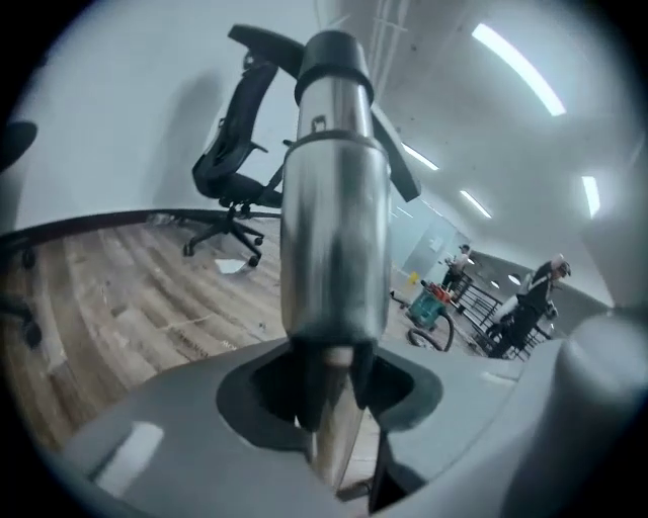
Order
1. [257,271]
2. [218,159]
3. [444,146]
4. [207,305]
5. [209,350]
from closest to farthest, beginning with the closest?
[209,350], [207,305], [218,159], [257,271], [444,146]

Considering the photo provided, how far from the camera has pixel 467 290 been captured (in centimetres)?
436.6

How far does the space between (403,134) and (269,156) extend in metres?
4.00

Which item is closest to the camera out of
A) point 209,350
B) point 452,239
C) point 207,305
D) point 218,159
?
point 209,350

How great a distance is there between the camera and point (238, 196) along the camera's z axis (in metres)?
0.68

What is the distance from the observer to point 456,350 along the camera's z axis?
1160mm

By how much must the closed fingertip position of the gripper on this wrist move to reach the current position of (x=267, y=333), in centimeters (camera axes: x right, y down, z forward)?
(-23.2, 22.4, 42.3)

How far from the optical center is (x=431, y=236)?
4392 mm

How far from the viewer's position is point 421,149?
11.036 feet

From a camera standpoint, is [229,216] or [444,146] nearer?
[229,216]

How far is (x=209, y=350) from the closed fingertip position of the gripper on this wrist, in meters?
0.48

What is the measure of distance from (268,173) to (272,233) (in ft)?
2.53

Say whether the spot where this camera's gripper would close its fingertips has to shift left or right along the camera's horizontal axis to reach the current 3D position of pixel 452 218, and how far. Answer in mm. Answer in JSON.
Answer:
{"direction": "right", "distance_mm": 4141}

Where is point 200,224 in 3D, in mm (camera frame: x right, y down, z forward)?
(-969, -285, 974)

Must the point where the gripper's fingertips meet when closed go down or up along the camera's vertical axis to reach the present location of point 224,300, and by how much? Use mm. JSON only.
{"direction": "down", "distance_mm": 112}

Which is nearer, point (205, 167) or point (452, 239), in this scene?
point (205, 167)

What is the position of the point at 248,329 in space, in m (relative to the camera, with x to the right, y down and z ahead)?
(-0.287, 0.253, 0.502)

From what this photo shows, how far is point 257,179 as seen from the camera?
5.069 ft

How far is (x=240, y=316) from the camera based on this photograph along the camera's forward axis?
53.3 centimetres

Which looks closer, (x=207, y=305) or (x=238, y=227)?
(x=207, y=305)

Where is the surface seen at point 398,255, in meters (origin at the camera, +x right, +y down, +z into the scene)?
(2.322, -0.173, 4.682)

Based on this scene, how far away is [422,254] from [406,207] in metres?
1.62

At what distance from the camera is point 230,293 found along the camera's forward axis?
60.3cm

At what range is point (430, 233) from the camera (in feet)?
14.34

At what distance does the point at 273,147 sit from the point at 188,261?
1531 millimetres

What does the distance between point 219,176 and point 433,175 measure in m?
5.60

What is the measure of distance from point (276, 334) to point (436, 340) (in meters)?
1.49
